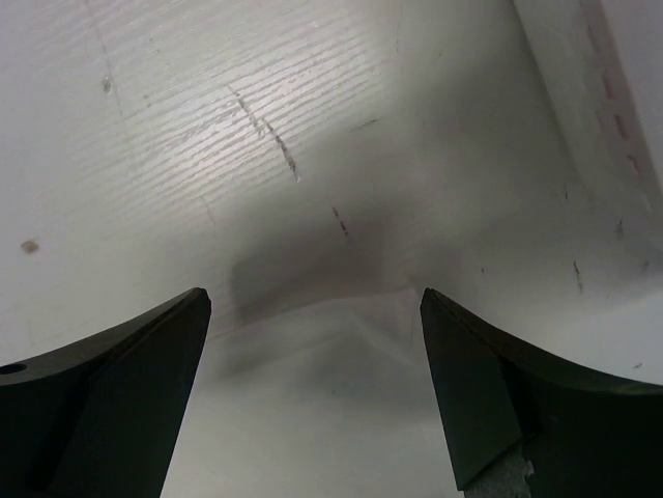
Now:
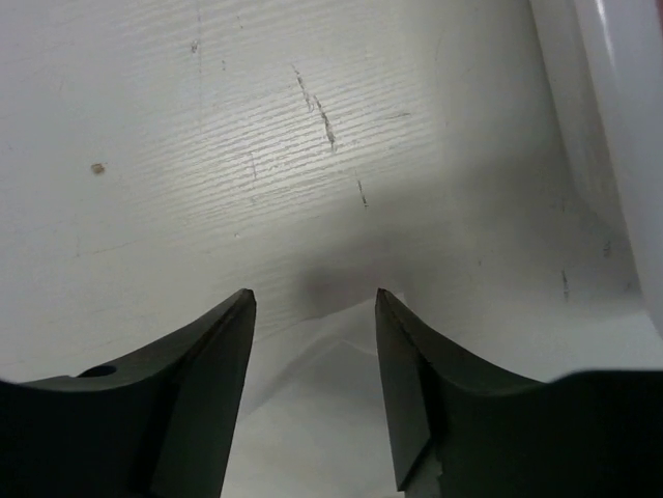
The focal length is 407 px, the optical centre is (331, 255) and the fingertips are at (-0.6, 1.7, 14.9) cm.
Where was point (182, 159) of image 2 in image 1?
[125, 218]
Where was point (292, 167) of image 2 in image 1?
[253, 203]
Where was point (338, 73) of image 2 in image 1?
[285, 86]
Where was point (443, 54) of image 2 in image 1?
[406, 42]
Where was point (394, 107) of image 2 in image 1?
[358, 115]
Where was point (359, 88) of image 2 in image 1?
[314, 100]
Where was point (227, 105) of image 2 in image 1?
[163, 147]
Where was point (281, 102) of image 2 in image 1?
[225, 132]
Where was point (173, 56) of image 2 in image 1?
[84, 100]
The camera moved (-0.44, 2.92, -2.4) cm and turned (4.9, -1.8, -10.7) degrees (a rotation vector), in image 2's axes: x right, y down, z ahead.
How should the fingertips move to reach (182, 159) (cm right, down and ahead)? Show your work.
In image 1: (125, 218)
Lens distortion: small
Corrected for the turn = (125, 218) rotated by (-4.9, 1.8, 10.7) degrees = (149, 217)
Disparity in y = 217 - 159 = 58 px
Pixels from centre = 217 - 255 = -38 px
Depth = (focal length · move down - pixels from centre · move ahead) / disparity = (407 · 2.92 - (-38) · (-2.4)) / 58 = (1188.44 - 91.2) / 58 = 1097.24 / 58 = 18.9 cm
Right of the camera = (x - centre x) · depth / focal length = (182 - 331) · 18.9 / 407 = -6.9 cm
Down from the camera = (y - centre y) · depth / focal length = (159 - 255) · 18.9 / 407 = -4.5 cm
Offset = (right, down, depth) - fingertips = (-6.9, -4.5, 18.9) - (-0.6, 1.7, 14.9) = (-6.3, -6.2, 4.0) cm
Would closing now pinch that exact spot? no
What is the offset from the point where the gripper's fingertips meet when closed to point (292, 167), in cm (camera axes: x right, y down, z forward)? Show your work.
In image 1: (253, 203)
Lens distortion: small
Corrected for the turn = (253, 203) rotated by (-4.9, 1.8, 10.7) degrees = (274, 226)
Disparity in y = 226 - 167 = 59 px
Pixels from centre = 226 - 255 = -29 px
Depth = (focal length · move down - pixels from centre · move ahead) / disparity = (407 · 2.92 - (-29) · (-2.4)) / 59 = (1188.44 - 69.6) / 59 = 1118.84 / 59 = 19.0 cm
Right of the camera = (x - centre x) · depth / focal length = (292 - 331) · 19.0 / 407 = -1.8 cm
Down from the camera = (y - centre y) · depth / focal length = (167 - 255) · 19.0 / 407 = -4.1 cm
Offset = (right, down, depth) - fingertips = (-1.8, -4.1, 19.0) - (-0.6, 1.7, 14.9) = (-1.2, -5.8, 4.1) cm
Would closing now pinch that exact spot? no
